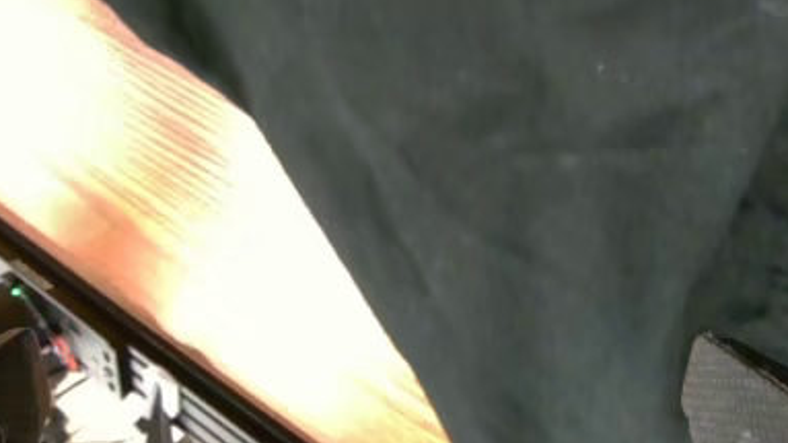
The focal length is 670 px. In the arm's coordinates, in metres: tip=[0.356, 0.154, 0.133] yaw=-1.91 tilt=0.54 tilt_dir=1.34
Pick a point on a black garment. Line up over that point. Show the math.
Black garment: pixel (603, 1)
Where the gripper would land: (605, 69)
Error right in the picture: about -0.003 m
Error up in the picture: about 0.020 m
Picture right, in the arm's axes = (cos(yaw), sin(yaw)) = (cos(-1.91), sin(-1.91)) = (-0.333, -0.943)
Picture up, in the arm's axes = (-sin(yaw), cos(yaw)) = (0.943, -0.333)
Move = error right * picture right + error up * picture up = -0.003 * (-0.333, -0.943) + 0.020 * (0.943, -0.333) = (0.020, -0.004) m
Goal = tip + move = (0.356, 0.154) + (0.020, -0.004) = (0.376, 0.150) m
Distance to move = sqrt(0.020^2 + (-0.004)^2) = 0.02040 m
Lined up before moving (within 0.02 m)? 0.02040 >= 0.02, so no
